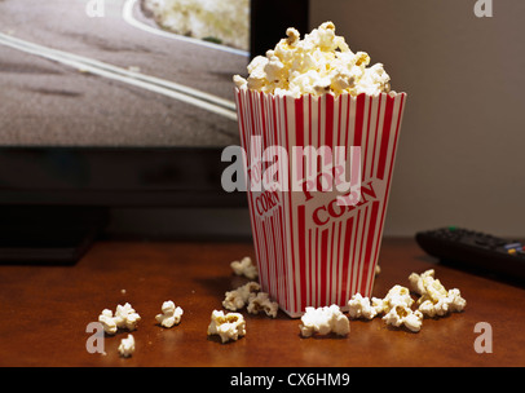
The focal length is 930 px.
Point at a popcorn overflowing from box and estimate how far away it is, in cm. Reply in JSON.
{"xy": [318, 195], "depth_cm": 76.1}
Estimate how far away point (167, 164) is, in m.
0.993
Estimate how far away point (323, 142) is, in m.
0.751
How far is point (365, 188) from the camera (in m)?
0.778
